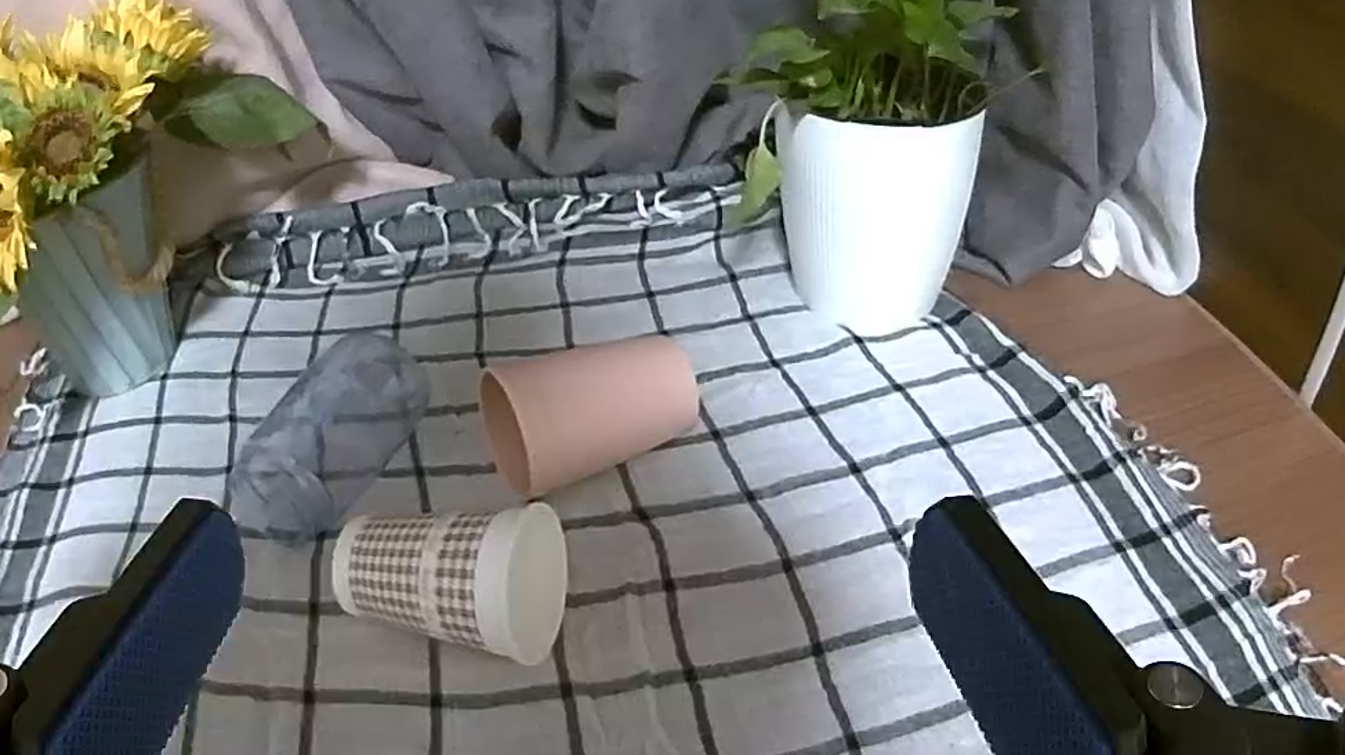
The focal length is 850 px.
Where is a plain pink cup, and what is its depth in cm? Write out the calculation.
Position in the image: (588, 407)
Edges: (487, 439), (695, 378)
Apparent size = √((695 - 487)² + (439 - 378)²) = 217 px
Actual size ≈ 12.4 cm
Depth = focal length · actual size / apparent size = 850 · 12.4 / 217 = 48.6 cm
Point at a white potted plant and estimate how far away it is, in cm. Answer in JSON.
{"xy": [881, 202], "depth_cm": 50.5}
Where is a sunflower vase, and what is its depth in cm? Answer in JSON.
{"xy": [84, 271], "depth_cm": 51.1}
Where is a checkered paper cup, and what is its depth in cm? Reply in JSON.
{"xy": [452, 585], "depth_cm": 34.3}
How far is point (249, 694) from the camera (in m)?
0.35
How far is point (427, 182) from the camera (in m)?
0.72
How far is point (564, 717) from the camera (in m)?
0.34
